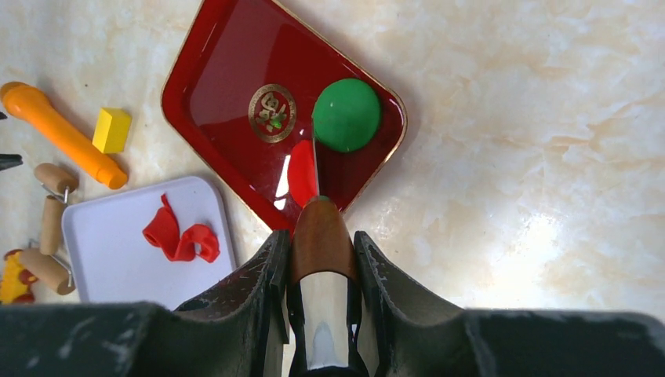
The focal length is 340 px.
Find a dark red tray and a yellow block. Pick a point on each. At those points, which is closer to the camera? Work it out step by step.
Dark red tray: pixel (255, 56), depth ≈ 33.1 cm
Yellow block: pixel (111, 129), depth ≈ 40.5 cm
Depths: 33.1 < 40.5
Answer: dark red tray
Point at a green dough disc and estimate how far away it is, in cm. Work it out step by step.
Position in the image: (347, 107)
Edges: (330, 148), (363, 82)
Apparent size = √((363 - 330)² + (148 - 82)²) = 74 px
Actual size ≈ 6.2 cm
Distance from the camera = focal length · actual size / apparent size = 340 · 6.2 / 74 = 28.5 cm
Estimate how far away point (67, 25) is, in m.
0.452
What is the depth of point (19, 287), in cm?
55.1
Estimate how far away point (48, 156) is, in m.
0.509
